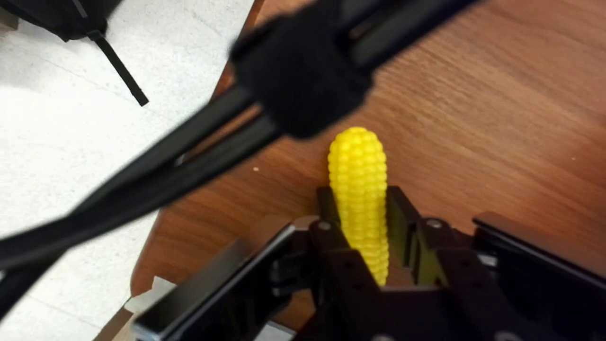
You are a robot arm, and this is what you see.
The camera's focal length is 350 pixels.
The actual distance between the corn @ 358,185 and pixel 170,268 is close to 110 mm.
The range from the camera to the corn @ 358,185 is 162 mm.
The distance between the camera and pixel 541,23 comes out to 176 mm.
The z-distance from the camera to pixel 208,189 is 182 mm.
